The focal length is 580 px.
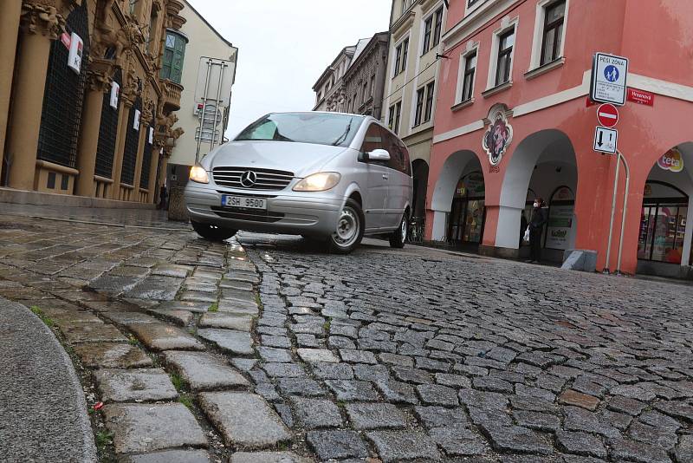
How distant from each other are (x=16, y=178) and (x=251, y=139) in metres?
5.82

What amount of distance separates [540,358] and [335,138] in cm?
496

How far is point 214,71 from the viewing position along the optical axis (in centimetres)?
1247

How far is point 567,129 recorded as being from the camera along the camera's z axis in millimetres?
13406

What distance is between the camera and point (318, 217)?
21.4 ft

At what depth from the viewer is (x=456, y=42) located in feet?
68.0

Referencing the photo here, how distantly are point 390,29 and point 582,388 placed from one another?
3045cm

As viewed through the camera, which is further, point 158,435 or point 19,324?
point 19,324

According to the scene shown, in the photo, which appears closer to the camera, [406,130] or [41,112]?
[41,112]

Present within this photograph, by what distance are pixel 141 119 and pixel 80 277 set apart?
781 inches

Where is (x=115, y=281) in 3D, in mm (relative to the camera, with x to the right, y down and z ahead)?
(-1452, 313, 3658)

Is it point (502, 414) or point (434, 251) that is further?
point (434, 251)

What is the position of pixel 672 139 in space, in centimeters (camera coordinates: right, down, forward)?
(715, -202, 1276)

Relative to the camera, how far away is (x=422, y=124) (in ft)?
78.4

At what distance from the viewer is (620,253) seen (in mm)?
12133

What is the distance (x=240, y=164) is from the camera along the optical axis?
258 inches

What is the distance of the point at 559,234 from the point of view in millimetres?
19219

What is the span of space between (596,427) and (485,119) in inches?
637

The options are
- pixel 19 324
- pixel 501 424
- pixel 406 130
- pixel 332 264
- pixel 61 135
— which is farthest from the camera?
pixel 406 130

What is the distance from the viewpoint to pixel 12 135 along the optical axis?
10602mm

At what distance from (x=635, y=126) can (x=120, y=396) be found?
12890mm

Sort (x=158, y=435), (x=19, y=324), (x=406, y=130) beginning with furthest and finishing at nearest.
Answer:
(x=406, y=130)
(x=19, y=324)
(x=158, y=435)

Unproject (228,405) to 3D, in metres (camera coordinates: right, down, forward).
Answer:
(-0.36, 0.53, 1.77)
